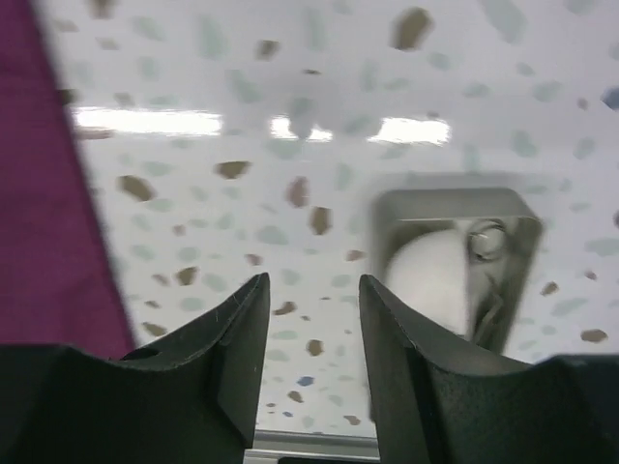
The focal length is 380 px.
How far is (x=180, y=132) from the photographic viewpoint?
0.674 ft

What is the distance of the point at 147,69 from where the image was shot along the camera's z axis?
187 mm

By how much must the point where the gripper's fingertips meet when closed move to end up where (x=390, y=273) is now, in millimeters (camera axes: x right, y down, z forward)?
(44, 2, 72)

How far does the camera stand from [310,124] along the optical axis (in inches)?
7.84

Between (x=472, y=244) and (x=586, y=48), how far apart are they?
0.365 feet

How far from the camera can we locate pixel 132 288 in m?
0.276

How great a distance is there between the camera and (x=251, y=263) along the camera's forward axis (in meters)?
0.256

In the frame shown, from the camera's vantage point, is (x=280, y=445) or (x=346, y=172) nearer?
(x=346, y=172)

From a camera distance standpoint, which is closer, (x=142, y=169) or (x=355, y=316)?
(x=142, y=169)

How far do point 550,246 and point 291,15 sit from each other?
0.200 metres

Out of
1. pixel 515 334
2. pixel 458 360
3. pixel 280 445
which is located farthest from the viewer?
pixel 280 445

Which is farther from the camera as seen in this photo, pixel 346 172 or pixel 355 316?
pixel 355 316

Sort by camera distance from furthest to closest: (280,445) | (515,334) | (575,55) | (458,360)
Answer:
(280,445) → (515,334) → (575,55) → (458,360)

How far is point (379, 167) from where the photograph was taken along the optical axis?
0.211m

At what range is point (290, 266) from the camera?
0.255 metres

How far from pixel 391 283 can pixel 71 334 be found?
0.851 ft

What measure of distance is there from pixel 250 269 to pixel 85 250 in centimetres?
11.0

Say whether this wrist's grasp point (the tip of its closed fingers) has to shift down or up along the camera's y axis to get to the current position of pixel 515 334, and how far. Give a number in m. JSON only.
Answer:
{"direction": "down", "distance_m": 0.054}

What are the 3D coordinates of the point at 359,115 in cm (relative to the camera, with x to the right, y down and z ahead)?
(2.2, -6.3, 19.5)

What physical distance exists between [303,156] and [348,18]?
0.070 metres

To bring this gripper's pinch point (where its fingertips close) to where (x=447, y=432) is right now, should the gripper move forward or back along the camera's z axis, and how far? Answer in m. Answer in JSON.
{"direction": "back", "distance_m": 0.092}

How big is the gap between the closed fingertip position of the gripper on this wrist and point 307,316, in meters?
0.139

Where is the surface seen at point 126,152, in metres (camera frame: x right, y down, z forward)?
(-0.108, -0.049, 0.214)

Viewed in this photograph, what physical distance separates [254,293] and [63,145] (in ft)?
0.545

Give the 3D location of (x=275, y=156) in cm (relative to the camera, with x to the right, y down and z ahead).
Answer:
(-2.3, -4.5, 21.0)

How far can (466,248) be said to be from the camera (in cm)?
23.1

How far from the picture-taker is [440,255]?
8.55 inches
